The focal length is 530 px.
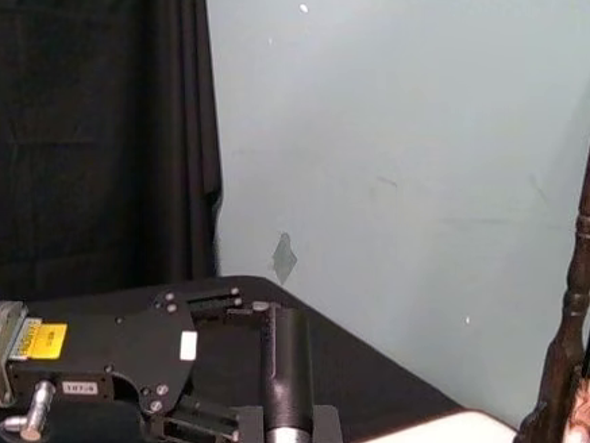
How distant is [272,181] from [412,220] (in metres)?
0.30

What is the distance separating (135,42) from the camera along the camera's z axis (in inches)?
35.59

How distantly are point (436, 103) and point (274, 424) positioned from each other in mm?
421

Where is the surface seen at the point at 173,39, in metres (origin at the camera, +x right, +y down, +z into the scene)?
(-0.202, -0.300, 0.888)

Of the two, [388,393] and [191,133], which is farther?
[191,133]

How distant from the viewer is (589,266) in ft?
0.90

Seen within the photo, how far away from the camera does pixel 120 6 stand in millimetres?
881

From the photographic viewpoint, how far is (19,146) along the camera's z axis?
818 millimetres

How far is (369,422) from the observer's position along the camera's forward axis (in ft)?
1.49

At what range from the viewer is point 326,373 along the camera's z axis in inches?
21.20

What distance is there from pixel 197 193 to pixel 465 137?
0.57m

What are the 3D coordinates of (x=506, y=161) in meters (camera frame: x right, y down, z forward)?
(0.172, -0.048, 0.445)

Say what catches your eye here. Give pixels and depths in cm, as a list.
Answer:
- marker (288, 382): 15.2 cm

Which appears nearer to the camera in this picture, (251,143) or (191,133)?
(251,143)

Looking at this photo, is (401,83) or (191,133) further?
(191,133)

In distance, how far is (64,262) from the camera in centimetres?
88.8

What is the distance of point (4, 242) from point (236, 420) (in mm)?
720

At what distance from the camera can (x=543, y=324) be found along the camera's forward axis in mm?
420
